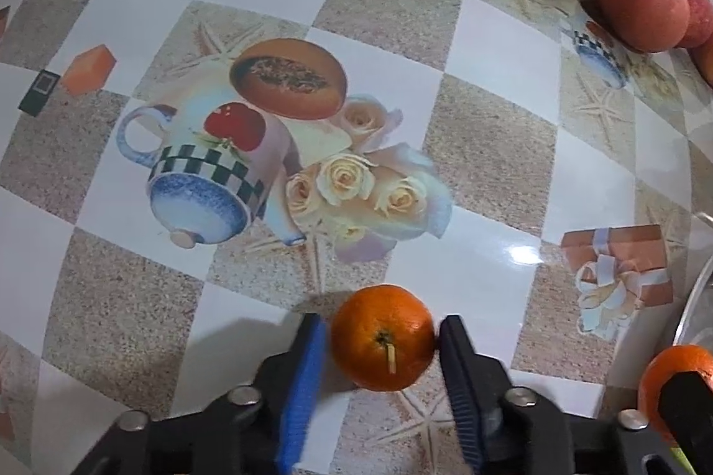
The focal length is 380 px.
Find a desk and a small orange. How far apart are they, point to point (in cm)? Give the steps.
Desk: at (496, 84), depth: about 17.5 cm
Small orange: at (384, 337), depth: about 11.6 cm
Gap in the image plane: about 11.9 cm
Depth gap = 17.5 - 11.6 = 5.9 cm
Distance = sqrt(gap in the image plane^2 + depth gap^2) = sqrt(11.9^2 + 5.9^2) = 13.3 cm
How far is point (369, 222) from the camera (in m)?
0.152
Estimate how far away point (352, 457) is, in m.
0.132
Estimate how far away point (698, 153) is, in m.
0.217
